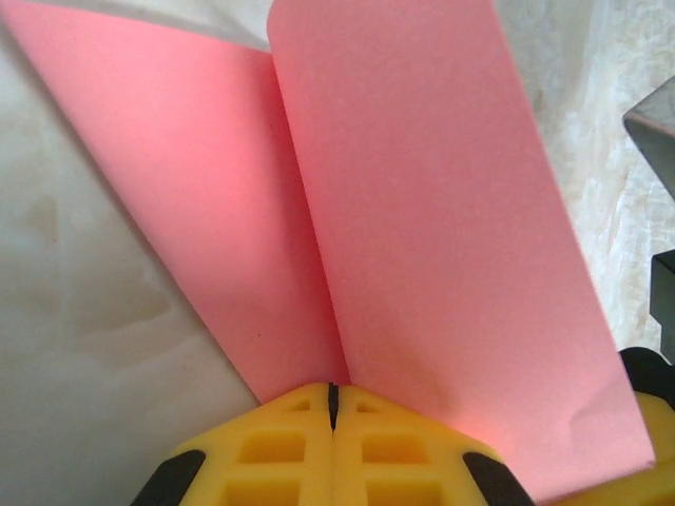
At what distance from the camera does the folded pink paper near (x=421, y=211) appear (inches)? 2.7 inches
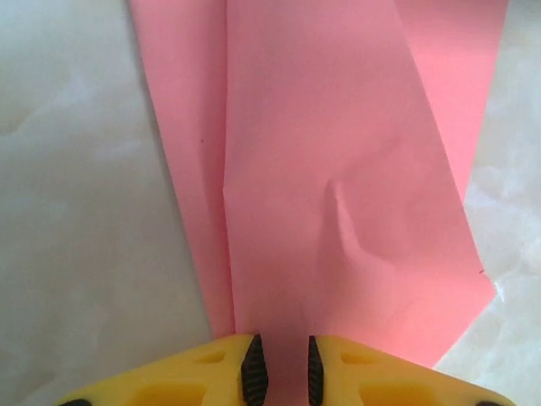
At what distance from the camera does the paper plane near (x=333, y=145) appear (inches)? 3.7 inches
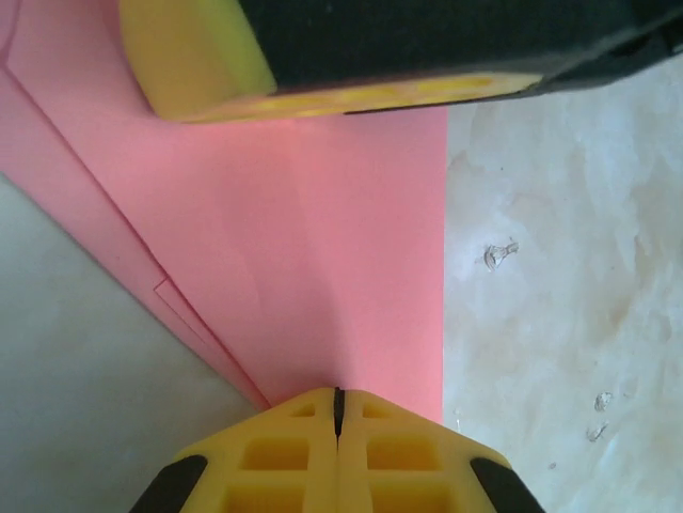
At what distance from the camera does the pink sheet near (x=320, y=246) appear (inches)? 3.7 inches
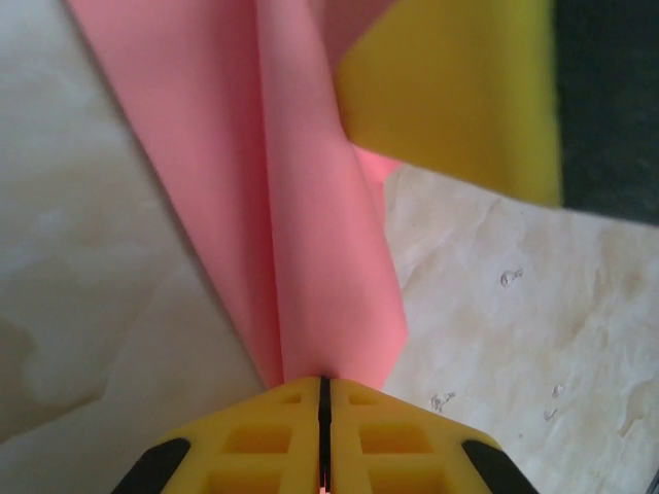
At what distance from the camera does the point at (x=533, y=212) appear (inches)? 6.2 inches
